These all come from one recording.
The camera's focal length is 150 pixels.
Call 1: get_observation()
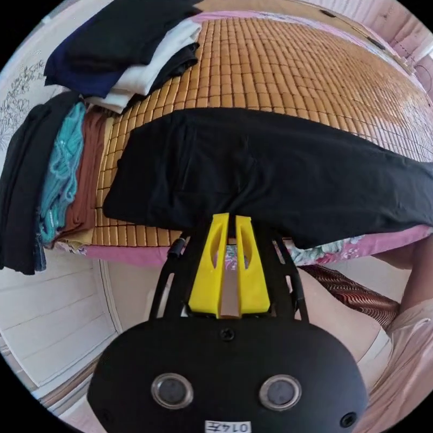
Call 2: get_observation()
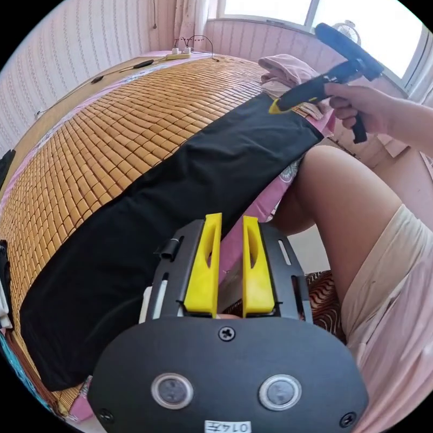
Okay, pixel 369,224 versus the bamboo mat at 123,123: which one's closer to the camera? Pixel 369,224.
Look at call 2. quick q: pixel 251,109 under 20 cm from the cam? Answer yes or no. No.
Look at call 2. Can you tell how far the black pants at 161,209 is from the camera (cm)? Approximately 26.2 cm.
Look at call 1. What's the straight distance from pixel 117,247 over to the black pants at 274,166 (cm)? Approximately 37.1 cm.
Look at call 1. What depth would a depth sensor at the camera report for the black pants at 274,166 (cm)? Approximately 23.8 cm.
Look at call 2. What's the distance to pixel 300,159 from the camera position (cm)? Approximately 37.0 cm.
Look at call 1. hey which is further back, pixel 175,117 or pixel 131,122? Pixel 131,122.
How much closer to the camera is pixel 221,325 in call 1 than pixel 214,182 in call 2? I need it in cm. 23.8 cm.
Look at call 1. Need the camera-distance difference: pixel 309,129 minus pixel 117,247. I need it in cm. Approximately -7.4 cm.
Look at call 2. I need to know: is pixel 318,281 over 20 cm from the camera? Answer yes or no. Yes.
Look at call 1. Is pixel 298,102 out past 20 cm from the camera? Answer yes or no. Yes.
